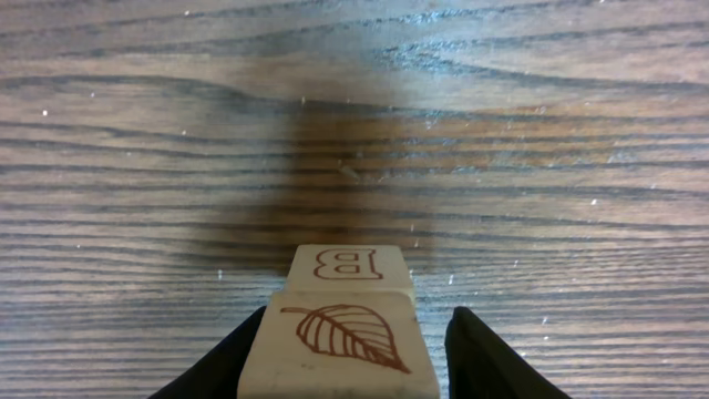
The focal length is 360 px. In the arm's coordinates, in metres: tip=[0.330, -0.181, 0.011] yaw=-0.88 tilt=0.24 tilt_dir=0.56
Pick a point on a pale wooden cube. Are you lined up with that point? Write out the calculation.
Pale wooden cube: at (338, 348)
Where the gripper would land: (351, 294)
Gap right in the picture ≈ -0.004 m
Gap up in the picture ≈ 0.015 m, ignoring height (the point only appears below the landing spot because of the viewpoint)
Picture right, in the arm's axes = (cos(yaw), sin(yaw)) = (cos(-0.88), sin(-0.88)) = (0.637, -0.771)
Picture up, in the arm's axes = (-sin(yaw), cos(yaw)) = (0.771, 0.637)
Move = gap right × picture right + gap up × picture up = -0.004 × (0.637, -0.771) + 0.015 × (0.771, 0.637) = (0.009, 0.013) m
Target = tip + move = (0.330, -0.181) + (0.009, 0.013) = (0.339, -0.168) m
Distance to move = √(0.009² + 0.013²) = 0.016 m
Lined up (within 0.02 m)? 0.016 < 0.02, so yes
